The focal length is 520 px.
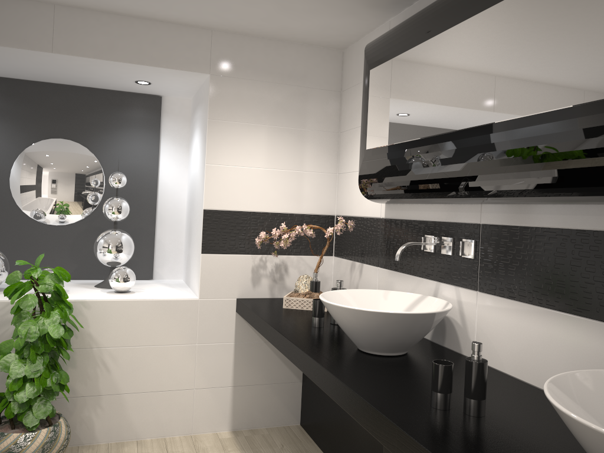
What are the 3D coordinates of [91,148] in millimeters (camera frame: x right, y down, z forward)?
(-1526, -442, 3794)

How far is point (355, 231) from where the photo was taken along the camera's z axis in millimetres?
3251

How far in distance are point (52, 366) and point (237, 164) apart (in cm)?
154

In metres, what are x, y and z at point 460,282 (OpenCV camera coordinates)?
(0.68, 0.31, 2.25)

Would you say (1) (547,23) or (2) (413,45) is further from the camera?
(2) (413,45)

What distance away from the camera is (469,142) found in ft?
6.01

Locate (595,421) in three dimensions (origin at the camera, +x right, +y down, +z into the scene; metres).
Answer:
(0.66, 0.48, 1.18)

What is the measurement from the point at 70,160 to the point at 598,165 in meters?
3.37

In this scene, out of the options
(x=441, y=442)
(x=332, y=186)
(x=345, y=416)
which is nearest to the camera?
(x=441, y=442)

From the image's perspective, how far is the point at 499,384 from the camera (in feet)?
5.99

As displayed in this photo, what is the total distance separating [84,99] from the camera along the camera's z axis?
12.4ft

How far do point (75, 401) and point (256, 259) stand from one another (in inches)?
52.5

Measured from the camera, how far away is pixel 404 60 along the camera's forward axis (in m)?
2.26

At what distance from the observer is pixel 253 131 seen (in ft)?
11.0

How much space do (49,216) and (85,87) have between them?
961 mm

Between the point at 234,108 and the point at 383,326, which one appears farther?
the point at 234,108

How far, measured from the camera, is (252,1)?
9.17ft

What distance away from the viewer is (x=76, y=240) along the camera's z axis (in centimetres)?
376

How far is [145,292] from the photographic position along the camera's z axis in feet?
11.0

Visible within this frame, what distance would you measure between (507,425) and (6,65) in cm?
338

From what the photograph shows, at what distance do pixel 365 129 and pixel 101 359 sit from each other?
2.02 meters

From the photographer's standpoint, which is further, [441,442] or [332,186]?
[332,186]

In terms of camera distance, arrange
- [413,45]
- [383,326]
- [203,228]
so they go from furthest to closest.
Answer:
[203,228] > [413,45] > [383,326]
